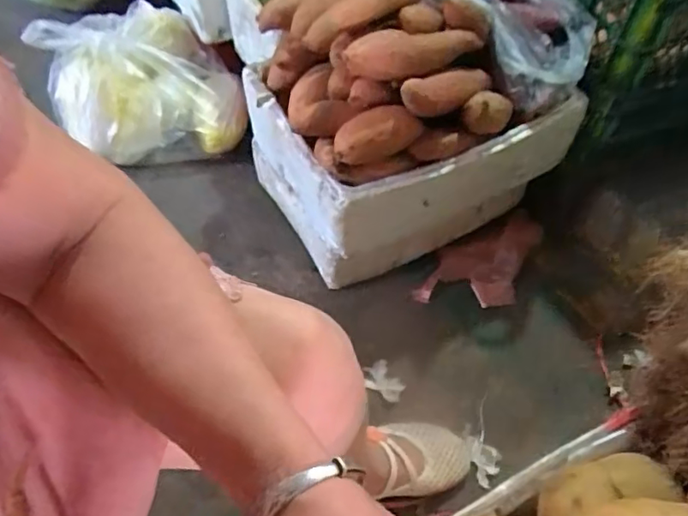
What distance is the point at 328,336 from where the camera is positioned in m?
0.37

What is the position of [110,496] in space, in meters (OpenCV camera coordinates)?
(-0.145, 0.150, 0.352)

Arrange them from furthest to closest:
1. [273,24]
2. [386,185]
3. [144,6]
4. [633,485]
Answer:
[144,6] > [273,24] > [386,185] > [633,485]

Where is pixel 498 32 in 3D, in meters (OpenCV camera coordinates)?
(0.221, -0.320, 0.784)

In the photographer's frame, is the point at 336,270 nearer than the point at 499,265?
Yes

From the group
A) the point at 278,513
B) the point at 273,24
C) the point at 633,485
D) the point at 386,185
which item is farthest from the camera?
the point at 273,24

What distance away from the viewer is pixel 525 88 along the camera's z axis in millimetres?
797

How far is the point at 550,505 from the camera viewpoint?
0.45 meters

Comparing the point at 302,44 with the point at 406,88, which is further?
the point at 302,44

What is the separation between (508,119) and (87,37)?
74.3cm

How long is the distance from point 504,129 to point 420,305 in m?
0.33

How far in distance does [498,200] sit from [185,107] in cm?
59.0

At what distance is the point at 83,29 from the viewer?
100.7 cm

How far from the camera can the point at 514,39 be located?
781 millimetres

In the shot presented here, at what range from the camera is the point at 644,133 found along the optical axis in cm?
94.7

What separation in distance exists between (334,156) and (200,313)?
0.44m

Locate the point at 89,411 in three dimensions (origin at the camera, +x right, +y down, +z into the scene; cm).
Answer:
(-14.8, 9.1, 33.3)

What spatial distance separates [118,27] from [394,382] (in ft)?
2.68

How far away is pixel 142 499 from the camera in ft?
1.16

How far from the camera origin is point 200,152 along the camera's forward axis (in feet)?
3.52

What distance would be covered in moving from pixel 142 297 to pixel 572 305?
0.85m

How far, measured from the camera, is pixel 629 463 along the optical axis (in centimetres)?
47.3

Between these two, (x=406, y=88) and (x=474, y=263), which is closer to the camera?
(x=406, y=88)
